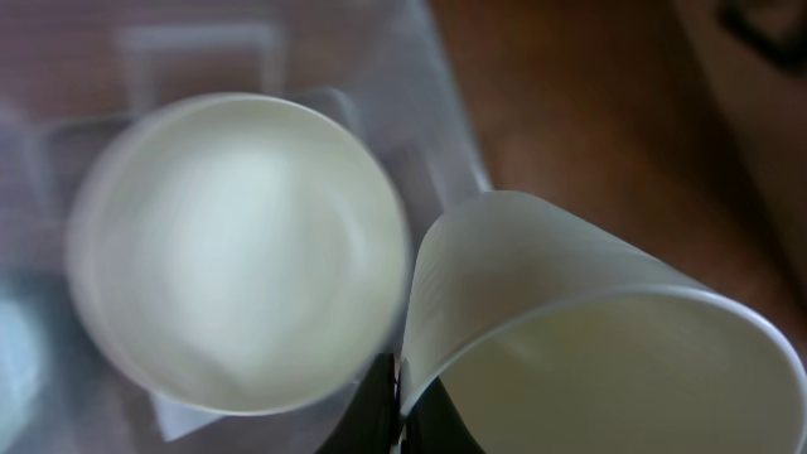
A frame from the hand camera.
the cream bowl at <240, 252> camera distance: 30.3 centimeters
the pale translucent cup at <593, 341>–the cream bowl at <240, 252> distance: 24.8 centimeters
the pale translucent cup at <593, 341> camera depth: 14.3 centimeters
true width of the cream bowl at <240, 252>: 20.4 centimeters
